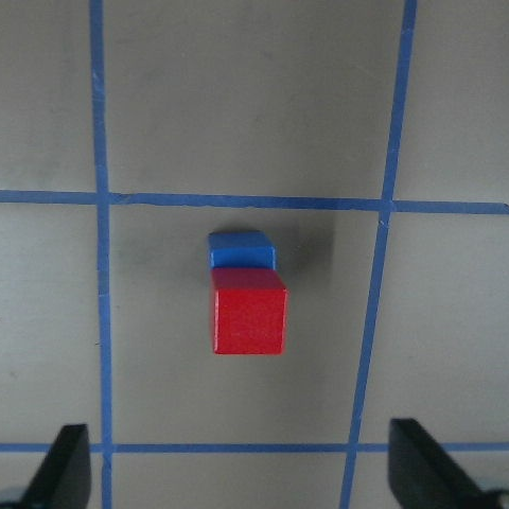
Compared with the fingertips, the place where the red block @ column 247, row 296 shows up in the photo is higher.
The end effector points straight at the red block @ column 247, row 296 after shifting 2.0 centimeters right and 1.1 centimeters up.
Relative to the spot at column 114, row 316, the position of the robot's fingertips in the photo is lower.
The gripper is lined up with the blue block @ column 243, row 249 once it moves 2.0 centimeters right and 3.8 centimeters up.
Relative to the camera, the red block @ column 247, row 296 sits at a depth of 32.9 centimeters.
